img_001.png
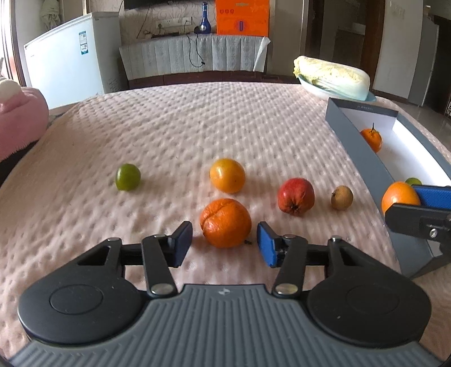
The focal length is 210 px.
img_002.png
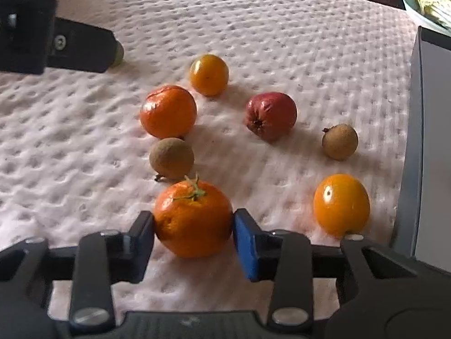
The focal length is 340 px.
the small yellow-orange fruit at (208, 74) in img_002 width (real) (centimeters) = 3.3
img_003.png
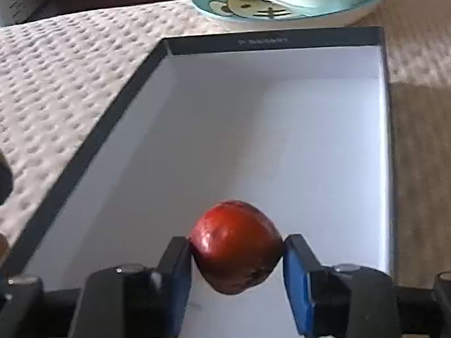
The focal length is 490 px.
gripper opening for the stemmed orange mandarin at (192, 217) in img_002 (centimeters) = 3.5
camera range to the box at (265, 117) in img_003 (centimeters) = 34.6
